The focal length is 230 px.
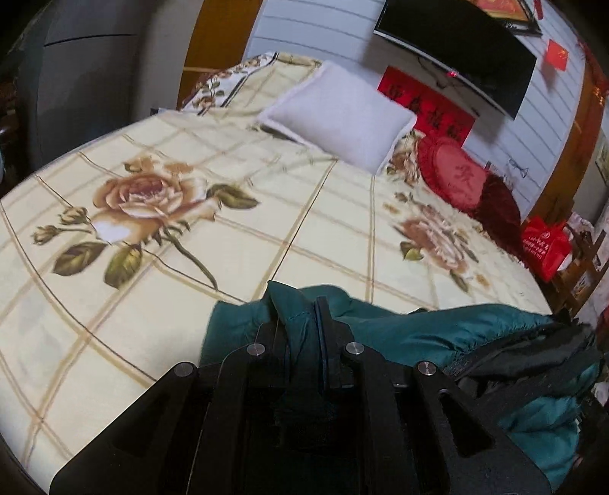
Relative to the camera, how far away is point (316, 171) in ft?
1.572

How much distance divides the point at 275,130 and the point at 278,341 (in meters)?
0.664

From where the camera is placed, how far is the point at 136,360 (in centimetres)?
12.7

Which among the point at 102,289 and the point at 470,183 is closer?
the point at 102,289

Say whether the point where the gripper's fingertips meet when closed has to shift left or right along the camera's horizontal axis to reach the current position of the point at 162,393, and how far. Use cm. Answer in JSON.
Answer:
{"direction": "left", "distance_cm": 4.3}

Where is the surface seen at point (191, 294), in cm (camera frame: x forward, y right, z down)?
(18.6, -9.6, 4.0)

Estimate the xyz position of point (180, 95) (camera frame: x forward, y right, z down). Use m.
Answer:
(0.952, -0.658, -0.838)

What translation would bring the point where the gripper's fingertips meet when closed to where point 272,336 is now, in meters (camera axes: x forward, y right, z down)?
(-0.039, -0.012, 0.001)

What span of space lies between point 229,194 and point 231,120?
444mm

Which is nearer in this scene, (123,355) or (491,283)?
(123,355)

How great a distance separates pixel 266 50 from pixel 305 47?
184 millimetres

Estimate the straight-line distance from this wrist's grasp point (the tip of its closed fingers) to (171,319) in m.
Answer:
0.112

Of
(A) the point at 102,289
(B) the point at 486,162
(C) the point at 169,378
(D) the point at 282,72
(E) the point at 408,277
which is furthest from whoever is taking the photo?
(B) the point at 486,162

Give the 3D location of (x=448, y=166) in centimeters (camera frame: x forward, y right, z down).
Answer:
(85.2, 65.9, -36.8)

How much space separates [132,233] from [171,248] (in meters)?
0.055

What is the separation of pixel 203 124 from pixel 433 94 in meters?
0.982

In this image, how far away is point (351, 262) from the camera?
29.0 centimetres

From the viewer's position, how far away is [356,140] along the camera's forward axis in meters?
0.615

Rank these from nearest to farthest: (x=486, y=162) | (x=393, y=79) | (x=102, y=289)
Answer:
(x=102, y=289), (x=393, y=79), (x=486, y=162)

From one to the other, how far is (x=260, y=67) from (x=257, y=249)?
81.6 centimetres

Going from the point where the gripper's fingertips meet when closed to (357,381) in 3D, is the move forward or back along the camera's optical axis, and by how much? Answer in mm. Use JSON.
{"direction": "back", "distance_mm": 64}

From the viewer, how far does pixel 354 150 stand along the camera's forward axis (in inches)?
24.42

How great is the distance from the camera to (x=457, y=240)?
49.3 centimetres

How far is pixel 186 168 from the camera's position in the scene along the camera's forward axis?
0.335m

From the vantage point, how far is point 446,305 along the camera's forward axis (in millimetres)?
287

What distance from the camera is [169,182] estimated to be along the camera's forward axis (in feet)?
0.972

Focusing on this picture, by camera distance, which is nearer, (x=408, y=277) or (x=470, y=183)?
(x=408, y=277)
